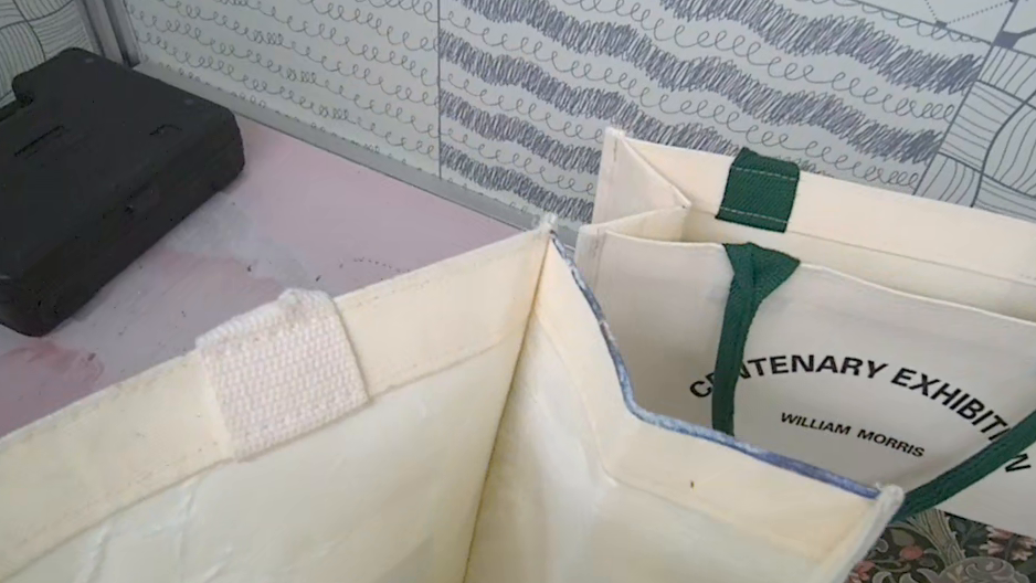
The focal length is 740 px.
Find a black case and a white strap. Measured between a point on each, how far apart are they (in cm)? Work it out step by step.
Black case: pixel (8, 216), depth: about 53.6 cm
White strap: pixel (279, 364), depth: about 23.0 cm
Gap in the image plane: about 33.0 cm
Depth gap = 53.6 - 23.0 = 30.6 cm
Straight-line distance = sqrt(gap in the image plane^2 + depth gap^2) = sqrt(33.0^2 + 30.6^2) = 45.0 cm
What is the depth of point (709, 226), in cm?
40.3
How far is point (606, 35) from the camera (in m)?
0.58
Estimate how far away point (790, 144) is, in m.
0.58
